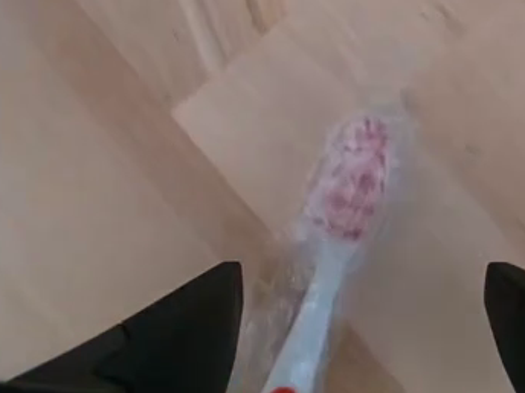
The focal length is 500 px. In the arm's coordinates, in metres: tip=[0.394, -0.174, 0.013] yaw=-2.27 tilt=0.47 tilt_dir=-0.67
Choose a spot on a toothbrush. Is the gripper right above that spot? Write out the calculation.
Toothbrush: at (344, 203)
Going straight down, the gripper lands at: (367, 287)
Gap right in the image ≈ -0.005 m
Gap up in the image ≈ 0.019 m
Image right, in the arm's axes = (cos(yaw), sin(yaw)) = (cos(-2.27), sin(-2.27)) = (-0.644, -0.765)
Image up, in the arm's axes = (-sin(yaw), cos(yaw)) = (0.765, -0.644)
Move = gap right × image right + gap up × image up = -0.005 × (-0.644, -0.765) + 0.019 × (0.765, -0.644) = (0.018, -0.008) m
Goal = tip + move = (0.394, -0.174) + (0.018, -0.008) = (0.412, -0.182) m
Distance to move = √(0.018² + (-0.008)²) = 0.01970 m
Lined up (within 0.02 m)? 0.01970 < 0.02, so yes
